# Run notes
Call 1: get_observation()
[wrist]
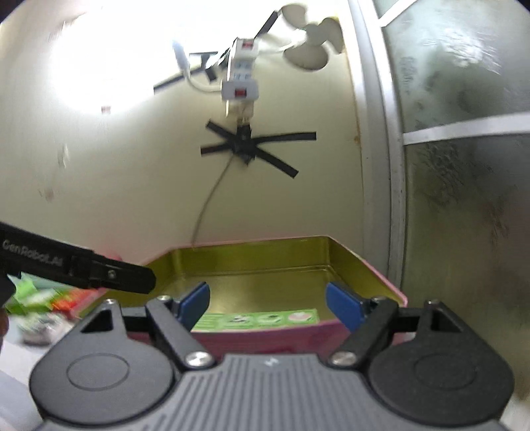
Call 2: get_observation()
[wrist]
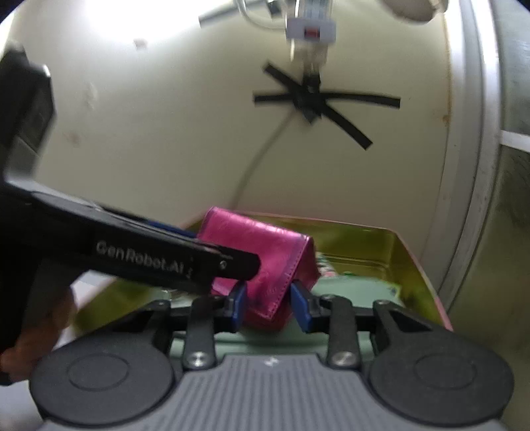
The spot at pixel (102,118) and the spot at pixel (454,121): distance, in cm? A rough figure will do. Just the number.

63

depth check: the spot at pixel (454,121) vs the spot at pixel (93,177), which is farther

spot at pixel (93,177)

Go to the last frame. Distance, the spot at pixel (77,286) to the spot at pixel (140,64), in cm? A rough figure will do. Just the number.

38

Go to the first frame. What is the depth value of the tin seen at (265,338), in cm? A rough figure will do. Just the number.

15

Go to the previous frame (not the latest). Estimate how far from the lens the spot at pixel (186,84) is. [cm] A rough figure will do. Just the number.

42

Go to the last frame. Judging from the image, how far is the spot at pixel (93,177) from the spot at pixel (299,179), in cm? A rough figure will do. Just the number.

42

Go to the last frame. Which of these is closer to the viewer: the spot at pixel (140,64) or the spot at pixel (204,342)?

spot at pixel (204,342)

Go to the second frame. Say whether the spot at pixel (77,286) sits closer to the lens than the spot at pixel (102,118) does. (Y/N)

Y

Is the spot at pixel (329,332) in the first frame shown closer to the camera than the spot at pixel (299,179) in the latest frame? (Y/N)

Y

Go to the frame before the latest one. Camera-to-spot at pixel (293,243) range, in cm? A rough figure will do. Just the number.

44

